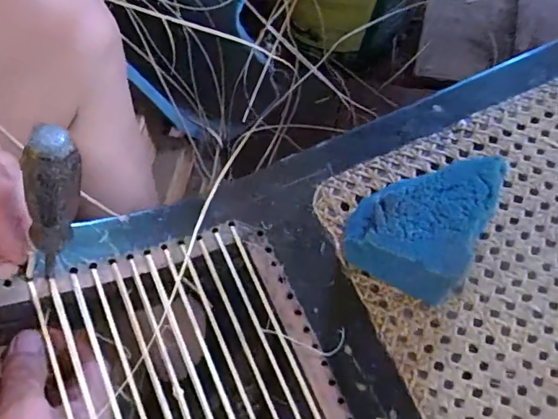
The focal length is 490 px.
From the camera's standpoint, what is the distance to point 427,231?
0.30 metres

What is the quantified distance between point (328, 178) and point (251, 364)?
145mm

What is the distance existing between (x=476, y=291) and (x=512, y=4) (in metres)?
0.70

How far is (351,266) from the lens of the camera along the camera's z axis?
0.35 meters

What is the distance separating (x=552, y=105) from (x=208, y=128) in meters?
0.39

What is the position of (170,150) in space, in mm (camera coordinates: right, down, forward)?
(-136, -74, 617)

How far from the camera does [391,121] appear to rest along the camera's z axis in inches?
15.17

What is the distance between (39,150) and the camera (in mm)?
212

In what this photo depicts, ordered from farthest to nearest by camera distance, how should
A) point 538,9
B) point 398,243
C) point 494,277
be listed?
point 538,9 → point 494,277 → point 398,243

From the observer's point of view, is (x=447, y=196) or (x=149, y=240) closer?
(x=447, y=196)

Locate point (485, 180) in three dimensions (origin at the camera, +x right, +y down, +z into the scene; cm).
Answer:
(13.1, -1.9, 31.0)

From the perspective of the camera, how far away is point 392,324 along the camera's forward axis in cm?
33.4

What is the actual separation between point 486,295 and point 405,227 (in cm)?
8.7

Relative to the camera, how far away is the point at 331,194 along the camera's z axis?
14.42 inches

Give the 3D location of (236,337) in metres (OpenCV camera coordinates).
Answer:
(-0.029, 0.087, 0.332)

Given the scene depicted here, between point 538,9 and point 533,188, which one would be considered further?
point 538,9

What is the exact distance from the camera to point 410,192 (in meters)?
0.31

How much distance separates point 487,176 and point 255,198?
0.530 ft

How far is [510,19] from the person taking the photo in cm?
83.5

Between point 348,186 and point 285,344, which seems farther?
point 348,186

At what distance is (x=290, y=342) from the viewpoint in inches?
12.98

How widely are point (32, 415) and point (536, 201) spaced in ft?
1.16

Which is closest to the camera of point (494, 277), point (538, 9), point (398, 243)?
point (398, 243)
